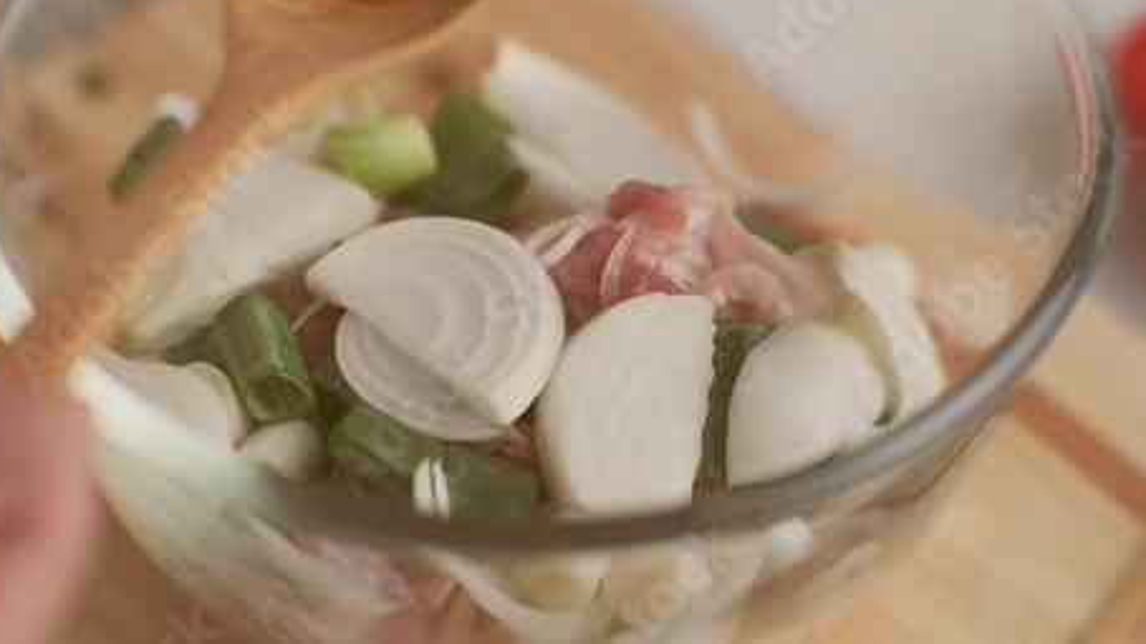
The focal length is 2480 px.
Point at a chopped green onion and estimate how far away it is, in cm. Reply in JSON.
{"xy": [407, 450], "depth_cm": 48.5}
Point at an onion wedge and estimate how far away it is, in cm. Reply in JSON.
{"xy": [455, 306], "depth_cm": 50.6}
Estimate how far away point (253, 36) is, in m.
0.51
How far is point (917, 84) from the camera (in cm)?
63.3
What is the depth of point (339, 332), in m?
0.51
